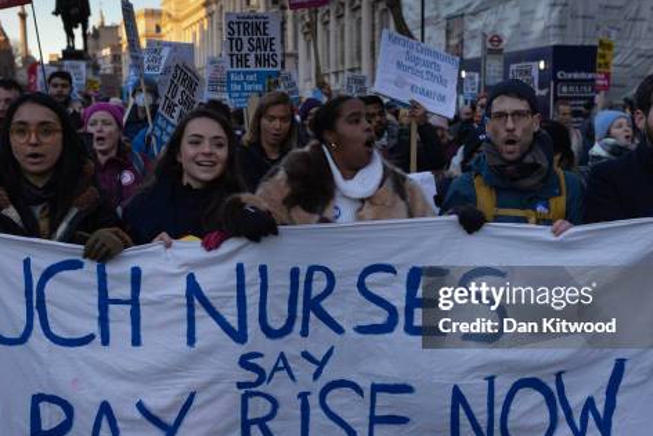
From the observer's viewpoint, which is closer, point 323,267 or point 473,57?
point 323,267

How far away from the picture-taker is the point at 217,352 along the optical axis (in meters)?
3.25

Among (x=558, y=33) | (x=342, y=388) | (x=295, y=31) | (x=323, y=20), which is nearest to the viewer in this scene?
(x=342, y=388)

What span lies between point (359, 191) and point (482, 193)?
0.52 m

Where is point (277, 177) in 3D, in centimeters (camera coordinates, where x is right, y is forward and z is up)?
(-21, 368, 17)

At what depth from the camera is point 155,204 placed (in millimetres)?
3570

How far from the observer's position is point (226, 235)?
3.23 meters

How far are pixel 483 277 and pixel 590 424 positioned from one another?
0.69m

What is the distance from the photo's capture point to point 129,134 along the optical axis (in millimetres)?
9579

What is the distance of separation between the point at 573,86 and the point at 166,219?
54.7 ft

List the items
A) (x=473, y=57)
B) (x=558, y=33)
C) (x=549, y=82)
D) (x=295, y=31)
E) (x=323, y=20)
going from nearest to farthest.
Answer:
(x=549, y=82)
(x=558, y=33)
(x=473, y=57)
(x=323, y=20)
(x=295, y=31)

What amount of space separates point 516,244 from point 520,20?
2325 cm

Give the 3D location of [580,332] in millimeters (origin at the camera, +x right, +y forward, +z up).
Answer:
(988, 3293, -447)

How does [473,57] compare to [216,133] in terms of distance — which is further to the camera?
[473,57]

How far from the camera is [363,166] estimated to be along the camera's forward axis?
3.69 m

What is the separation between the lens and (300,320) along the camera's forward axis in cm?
329

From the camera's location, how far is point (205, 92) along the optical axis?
11.7m

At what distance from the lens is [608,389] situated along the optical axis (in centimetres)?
325

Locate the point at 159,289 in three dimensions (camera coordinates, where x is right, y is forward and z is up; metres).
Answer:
(-0.63, 3.25, -0.27)

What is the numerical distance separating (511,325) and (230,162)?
4.42 feet

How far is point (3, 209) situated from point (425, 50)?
11.6 ft

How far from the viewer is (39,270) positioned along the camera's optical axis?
324 cm

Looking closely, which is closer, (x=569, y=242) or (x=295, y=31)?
(x=569, y=242)
